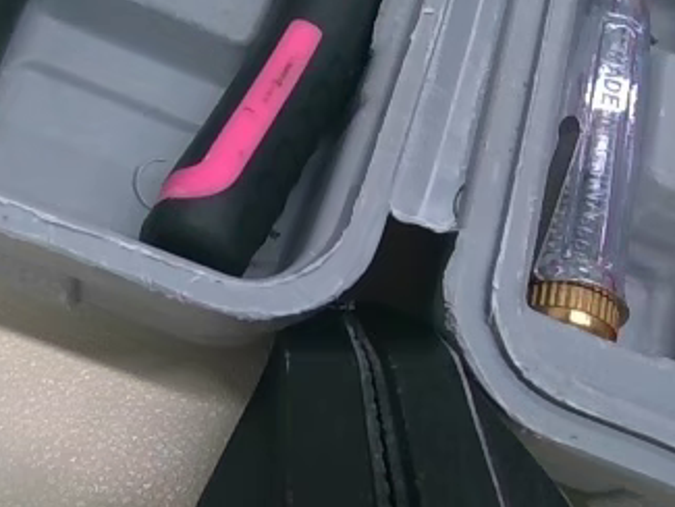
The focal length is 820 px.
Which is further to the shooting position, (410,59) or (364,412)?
(410,59)

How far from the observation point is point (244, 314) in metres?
0.075

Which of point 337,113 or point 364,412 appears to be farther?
point 337,113

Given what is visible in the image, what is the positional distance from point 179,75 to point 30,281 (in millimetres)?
34

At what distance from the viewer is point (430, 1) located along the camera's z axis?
9.3cm

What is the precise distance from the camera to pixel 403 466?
64 mm

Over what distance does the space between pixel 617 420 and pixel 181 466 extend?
0.045m

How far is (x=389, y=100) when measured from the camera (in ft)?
0.282

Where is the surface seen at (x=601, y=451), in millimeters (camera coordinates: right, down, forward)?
(24, 18, 77)

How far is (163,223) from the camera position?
0.081 m

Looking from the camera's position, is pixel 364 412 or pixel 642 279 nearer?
pixel 364 412

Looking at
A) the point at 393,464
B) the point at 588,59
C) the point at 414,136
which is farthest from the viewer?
the point at 588,59

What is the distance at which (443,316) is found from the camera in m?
0.079

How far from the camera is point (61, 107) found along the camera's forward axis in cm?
9.7

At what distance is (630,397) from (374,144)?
0.035m

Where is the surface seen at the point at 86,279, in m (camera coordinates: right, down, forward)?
(-0.024, 0.002, 0.078)

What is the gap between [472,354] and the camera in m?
0.077

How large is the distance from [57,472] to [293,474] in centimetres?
3.6

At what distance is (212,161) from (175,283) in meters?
0.014

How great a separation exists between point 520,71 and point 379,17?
0.057ft

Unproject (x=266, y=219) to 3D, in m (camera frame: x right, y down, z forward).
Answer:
(-0.007, -0.004, 0.084)

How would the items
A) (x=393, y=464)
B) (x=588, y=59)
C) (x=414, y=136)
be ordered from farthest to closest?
(x=588, y=59) > (x=414, y=136) > (x=393, y=464)

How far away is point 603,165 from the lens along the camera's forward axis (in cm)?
9.9
